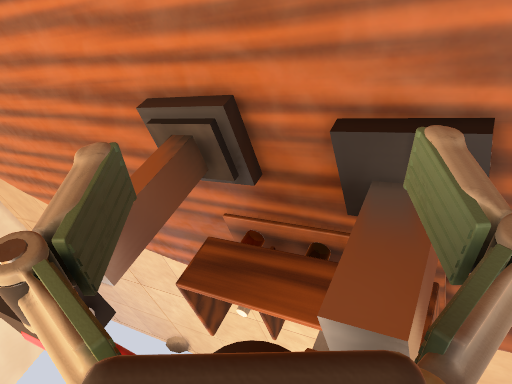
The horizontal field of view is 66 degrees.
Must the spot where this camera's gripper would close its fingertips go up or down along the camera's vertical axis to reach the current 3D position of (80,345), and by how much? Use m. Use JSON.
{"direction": "down", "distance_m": 0.040}

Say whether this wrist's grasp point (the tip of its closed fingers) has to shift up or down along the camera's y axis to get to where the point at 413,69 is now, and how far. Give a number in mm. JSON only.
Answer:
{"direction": "up", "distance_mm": 87}

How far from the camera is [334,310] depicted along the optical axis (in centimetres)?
29.0

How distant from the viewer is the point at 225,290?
472 millimetres

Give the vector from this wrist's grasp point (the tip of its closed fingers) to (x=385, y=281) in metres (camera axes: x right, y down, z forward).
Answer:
(0.094, 0.077, 0.159)

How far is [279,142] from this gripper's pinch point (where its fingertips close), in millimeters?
302

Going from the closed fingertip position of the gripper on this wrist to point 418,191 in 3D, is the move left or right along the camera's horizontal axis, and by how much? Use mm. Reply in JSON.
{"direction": "right", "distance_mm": 48}

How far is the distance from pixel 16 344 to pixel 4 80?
436.1 centimetres

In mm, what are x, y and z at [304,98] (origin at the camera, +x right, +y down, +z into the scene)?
(47, -90, 379)

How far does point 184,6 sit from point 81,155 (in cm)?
29.5

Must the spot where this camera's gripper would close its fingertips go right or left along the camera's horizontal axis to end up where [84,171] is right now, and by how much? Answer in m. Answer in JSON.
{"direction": "left", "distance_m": 0.055}

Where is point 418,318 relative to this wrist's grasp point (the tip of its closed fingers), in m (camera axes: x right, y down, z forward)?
(0.115, 0.103, 0.152)

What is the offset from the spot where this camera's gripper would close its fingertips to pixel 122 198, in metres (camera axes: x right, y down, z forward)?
(-0.048, 0.012, -0.005)

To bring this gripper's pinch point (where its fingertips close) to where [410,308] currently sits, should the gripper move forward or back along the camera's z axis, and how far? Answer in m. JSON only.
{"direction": "forward", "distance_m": 0.137}

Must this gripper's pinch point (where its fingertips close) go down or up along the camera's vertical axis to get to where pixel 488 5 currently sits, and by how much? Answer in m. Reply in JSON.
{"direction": "up", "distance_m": 0.114}

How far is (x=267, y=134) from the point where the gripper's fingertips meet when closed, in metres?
0.30

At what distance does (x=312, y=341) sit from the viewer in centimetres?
272.5

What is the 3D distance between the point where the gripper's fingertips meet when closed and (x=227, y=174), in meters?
0.33

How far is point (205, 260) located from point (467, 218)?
1.468 feet

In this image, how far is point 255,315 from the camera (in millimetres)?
2866
